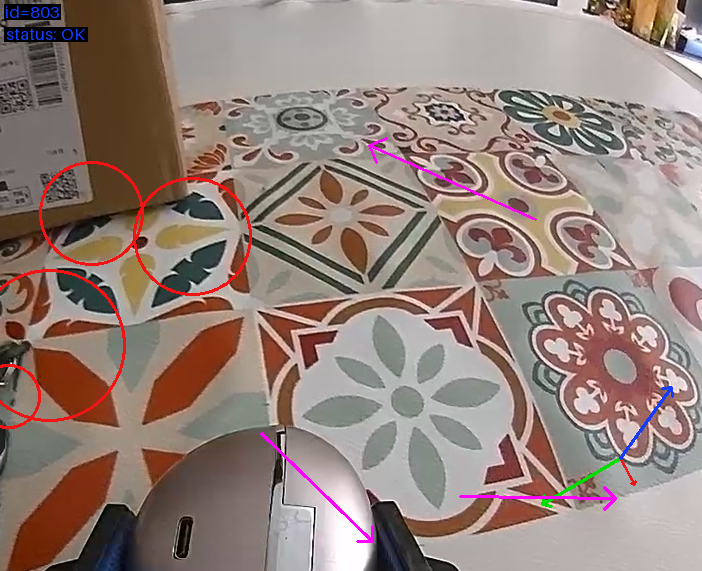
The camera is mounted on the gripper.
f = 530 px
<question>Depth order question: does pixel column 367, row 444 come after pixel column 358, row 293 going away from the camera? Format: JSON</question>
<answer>{"answer": false}</answer>
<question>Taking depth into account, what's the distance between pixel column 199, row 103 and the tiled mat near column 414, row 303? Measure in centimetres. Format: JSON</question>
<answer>{"answer_cm": 21.8}</answer>
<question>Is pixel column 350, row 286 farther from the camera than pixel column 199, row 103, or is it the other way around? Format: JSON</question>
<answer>{"answer": "pixel column 199, row 103"}</answer>
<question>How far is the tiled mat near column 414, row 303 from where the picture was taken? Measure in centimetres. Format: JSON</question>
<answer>{"answer_cm": 20.9}</answer>
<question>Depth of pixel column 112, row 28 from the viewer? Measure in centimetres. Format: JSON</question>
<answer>{"answer_cm": 17.5}</answer>
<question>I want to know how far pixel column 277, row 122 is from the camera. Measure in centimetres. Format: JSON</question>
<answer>{"answer_cm": 31.2}</answer>
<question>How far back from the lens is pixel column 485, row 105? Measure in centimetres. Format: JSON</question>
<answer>{"answer_cm": 35.1}</answer>
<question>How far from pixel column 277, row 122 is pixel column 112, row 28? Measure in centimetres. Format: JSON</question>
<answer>{"answer_cm": 14.4}</answer>
